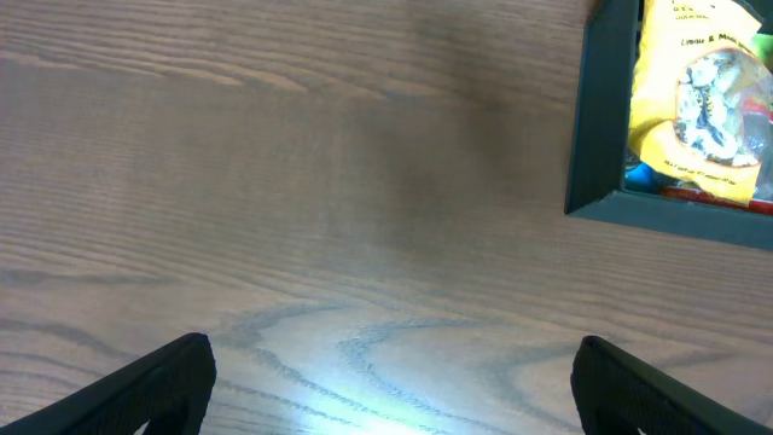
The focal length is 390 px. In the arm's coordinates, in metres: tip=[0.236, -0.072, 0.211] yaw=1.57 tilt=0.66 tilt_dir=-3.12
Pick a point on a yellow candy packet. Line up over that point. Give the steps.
Yellow candy packet: pixel (702, 79)
Where the gripper would land: (391, 317)
Gap right in the picture: about 0.208 m
Gap up in the picture: about 0.162 m
Picture right, in the arm's axes = (cos(yaw), sin(yaw)) = (cos(1.57), sin(1.57)) = (0.001, 1.000)
Picture up, in the arm's axes = (-sin(yaw), cos(yaw)) = (-1.000, 0.001)
Move = gap right * picture right + gap up * picture up = 0.208 * (0.001, 1.000) + 0.162 * (-1.000, 0.001) = (-0.162, 0.208) m
New position = tip + move = (0.236, -0.072) + (-0.162, 0.208) = (0.074, 0.136) m
Distance to move = sqrt((-0.162)^2 + 0.208^2) = 0.264 m
Lined up before the move (within 0.02 m)? 0.264 >= 0.02, so no
